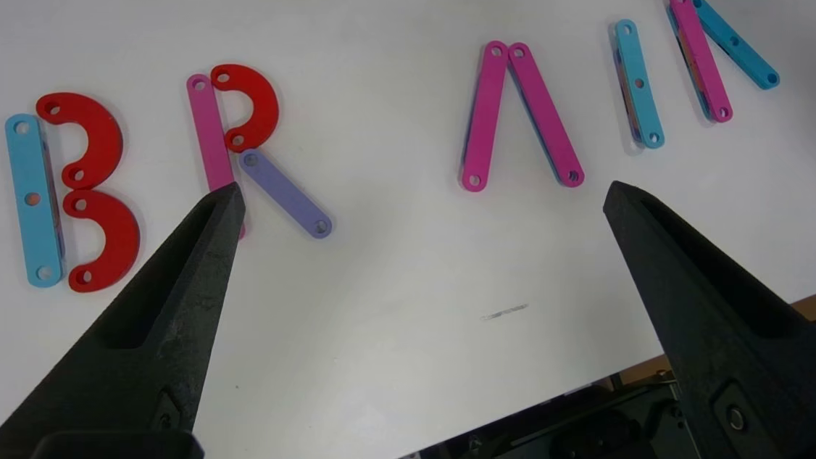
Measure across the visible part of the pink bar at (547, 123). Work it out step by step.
True span ≈ 13.2 cm
Edge pixels: (513, 44), (575, 186)
Apparent span = √((575 − 513)² + (186 − 44)²) = 155 px
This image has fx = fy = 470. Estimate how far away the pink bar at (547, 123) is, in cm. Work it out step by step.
Distance from the camera = focal length × true span ÷ apparent span = 470 × 13.2 ÷ 155 = 40.0 cm
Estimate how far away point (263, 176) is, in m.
0.35
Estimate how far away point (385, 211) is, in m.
0.36
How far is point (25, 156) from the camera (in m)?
0.32
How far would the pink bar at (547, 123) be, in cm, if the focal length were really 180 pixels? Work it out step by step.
Distance from the camera = focal length × true span ÷ apparent span = 180 × 13.2 ÷ 155 = 15.3 cm
